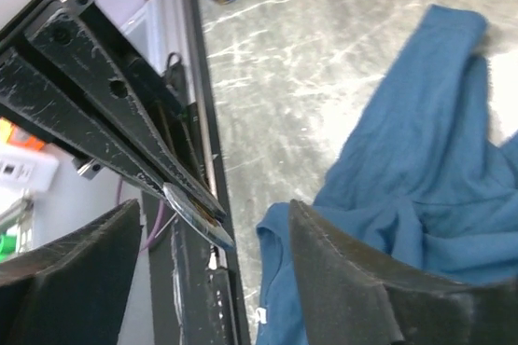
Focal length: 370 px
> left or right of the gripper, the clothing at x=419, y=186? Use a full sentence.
Relative to the end effector, the clothing at x=419, y=186 falls on the right.
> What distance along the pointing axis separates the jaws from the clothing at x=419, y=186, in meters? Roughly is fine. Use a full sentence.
The forward distance from the fingertips along the gripper's axis to the clothing at x=419, y=186 is 0.09 m.
